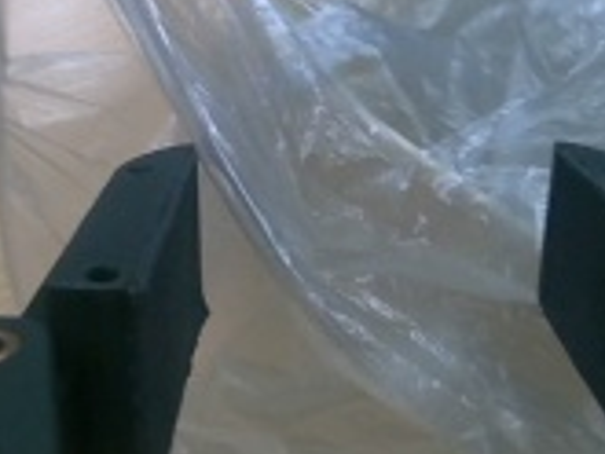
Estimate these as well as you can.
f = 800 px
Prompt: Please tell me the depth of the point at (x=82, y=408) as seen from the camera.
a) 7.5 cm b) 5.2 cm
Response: a) 7.5 cm

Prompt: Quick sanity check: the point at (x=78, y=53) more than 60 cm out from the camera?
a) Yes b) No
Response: b) No

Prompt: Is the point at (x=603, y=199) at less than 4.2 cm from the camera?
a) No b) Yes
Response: a) No

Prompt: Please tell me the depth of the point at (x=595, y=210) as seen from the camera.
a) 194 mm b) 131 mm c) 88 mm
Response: c) 88 mm

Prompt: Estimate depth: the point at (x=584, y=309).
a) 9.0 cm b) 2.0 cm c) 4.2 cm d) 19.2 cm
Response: a) 9.0 cm

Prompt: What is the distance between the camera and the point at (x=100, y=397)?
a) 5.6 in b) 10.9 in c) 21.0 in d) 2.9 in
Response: d) 2.9 in

